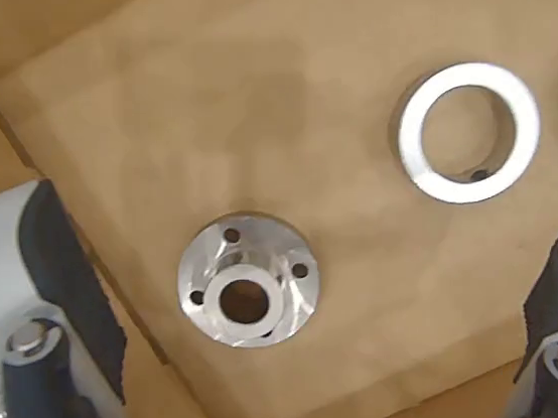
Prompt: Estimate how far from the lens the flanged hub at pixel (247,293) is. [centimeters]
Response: 18.7

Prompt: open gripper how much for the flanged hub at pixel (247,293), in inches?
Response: 2.1

